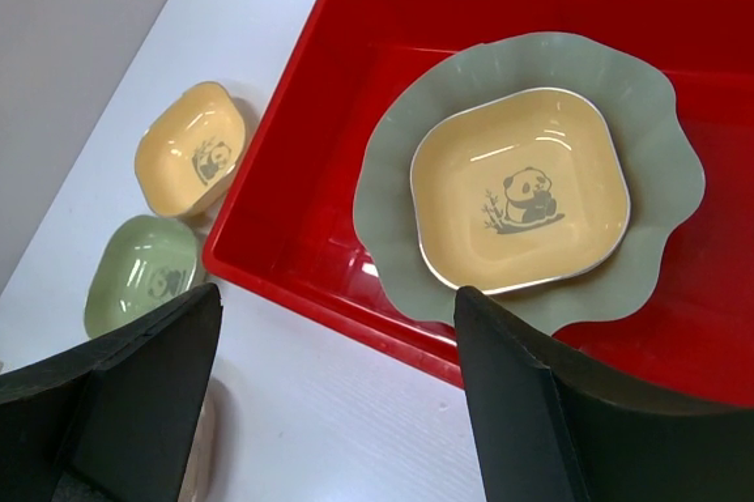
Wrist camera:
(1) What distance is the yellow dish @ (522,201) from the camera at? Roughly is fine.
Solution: The yellow dish @ (522,201) sits about 37cm away.
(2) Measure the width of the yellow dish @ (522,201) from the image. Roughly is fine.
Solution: roughly 14cm
